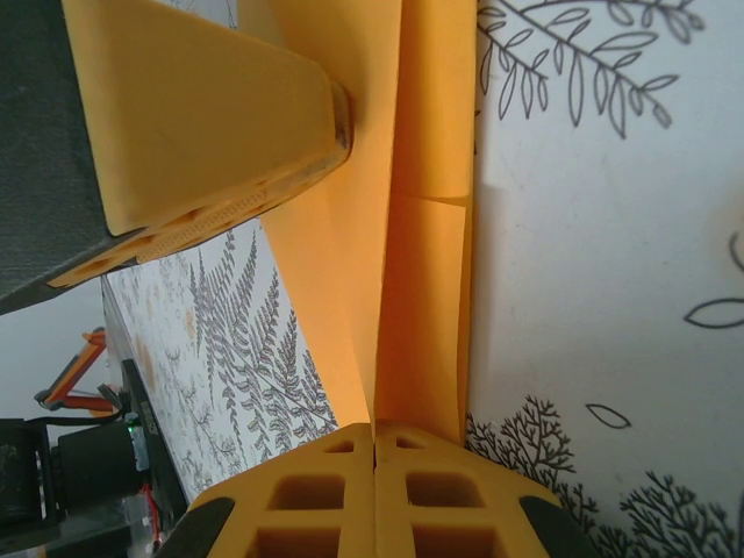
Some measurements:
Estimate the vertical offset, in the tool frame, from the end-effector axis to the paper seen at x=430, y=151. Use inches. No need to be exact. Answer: up: 2 inches
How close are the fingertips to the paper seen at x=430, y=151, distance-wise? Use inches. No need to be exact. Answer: 2 inches
